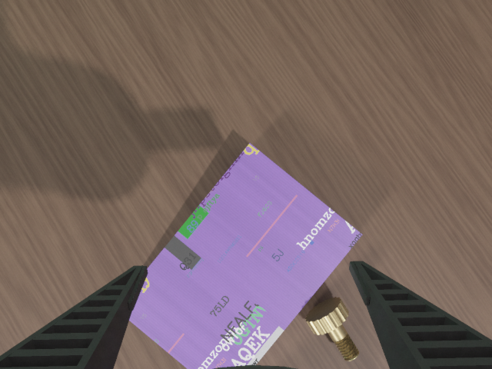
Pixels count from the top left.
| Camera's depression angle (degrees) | 82 |
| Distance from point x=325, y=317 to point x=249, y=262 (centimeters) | 6.1 |
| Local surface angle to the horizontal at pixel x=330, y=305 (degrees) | 90 |
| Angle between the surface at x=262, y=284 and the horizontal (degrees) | 9 |
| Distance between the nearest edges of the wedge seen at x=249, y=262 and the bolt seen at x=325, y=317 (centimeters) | 0.7 |
